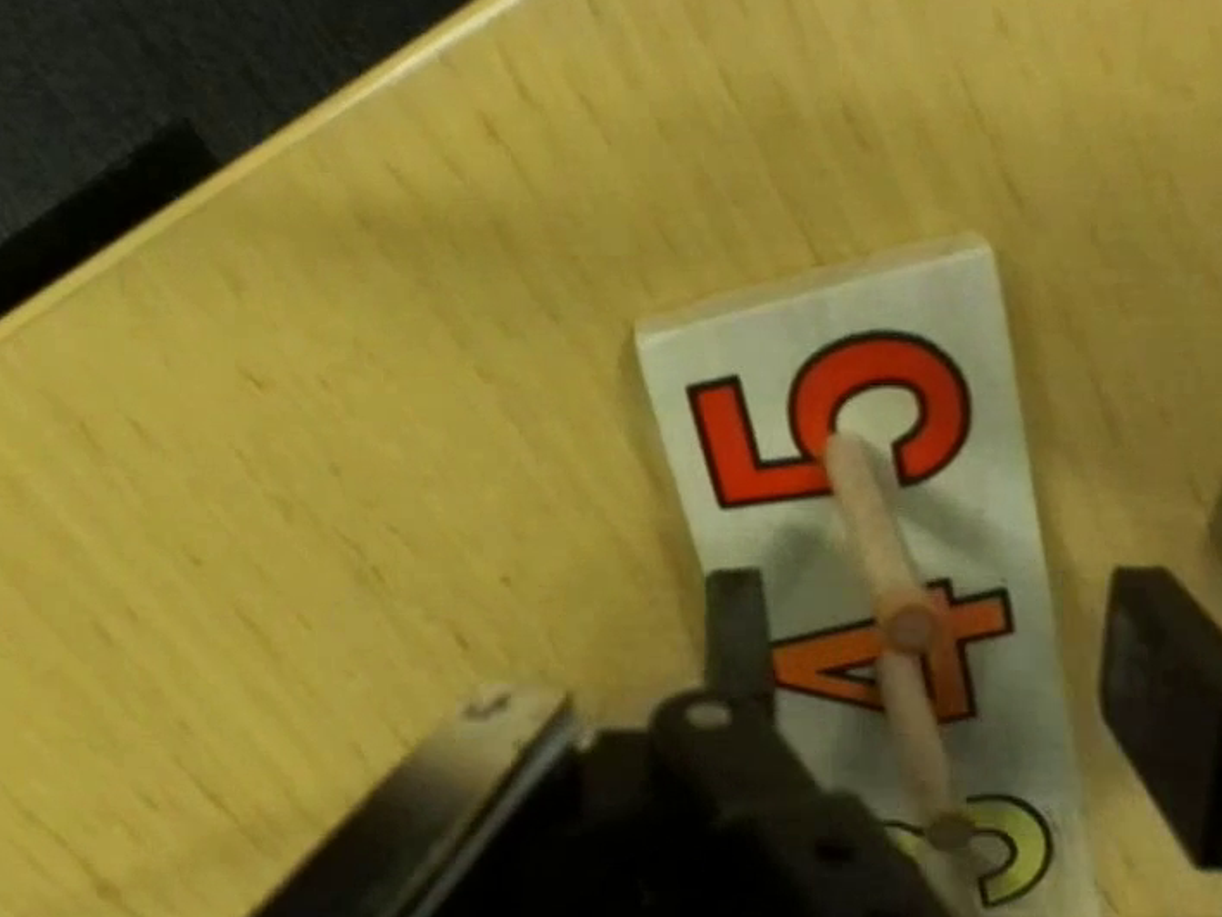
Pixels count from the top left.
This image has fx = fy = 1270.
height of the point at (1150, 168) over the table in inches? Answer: 0.0 inches
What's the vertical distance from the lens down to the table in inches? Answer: 7.4 inches
